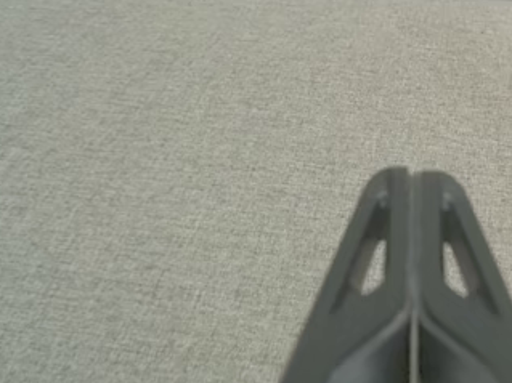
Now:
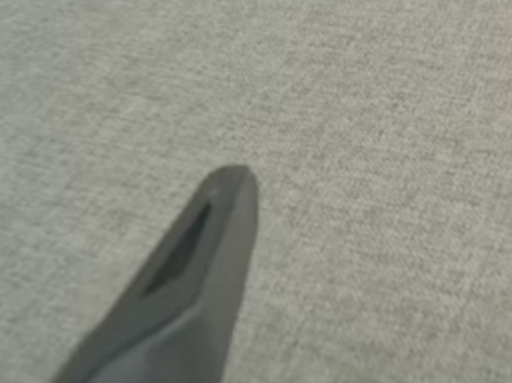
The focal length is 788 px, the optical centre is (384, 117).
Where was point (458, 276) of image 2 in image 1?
[193, 221]
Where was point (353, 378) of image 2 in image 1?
[147, 265]
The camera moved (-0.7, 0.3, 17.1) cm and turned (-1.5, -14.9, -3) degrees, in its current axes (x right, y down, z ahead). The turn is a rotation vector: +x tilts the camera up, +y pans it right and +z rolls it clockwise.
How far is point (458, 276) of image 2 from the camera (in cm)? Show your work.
In image 1: (193, 221)
Lens distortion: small
Without the rotation = (193, 221) rotated by (1.5, 14.9, 3) degrees = (397, 193)
Parallax in y = 193 - 276 = -83 px
Pixels from centre = 193 - 117 = 76 px
Depth = (focal length · move down - pixels from centre · move ahead) / parallax = (788 · 0.3 - 76 · 17.1) / (-83) = (236.4 - 1299.6) / (-83) = -1063.2 / (-83) = 12.8 cm
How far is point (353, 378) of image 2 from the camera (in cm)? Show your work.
In image 1: (147, 265)
Lens distortion: small
Without the rotation = (147, 265) rotated by (1.5, 14.9, 3) degrees = (353, 231)
Parallax in y = 231 - 378 = -147 px
Pixels from centre = 231 - 117 = 114 px
Depth = (focal length · move down - pixels from centre · move ahead) / parallax = (788 · 0.3 - 114 · 17.1) / (-147) = (236.4 - 1949.4) / (-147) = -1713 / (-147) = 11.7 cm
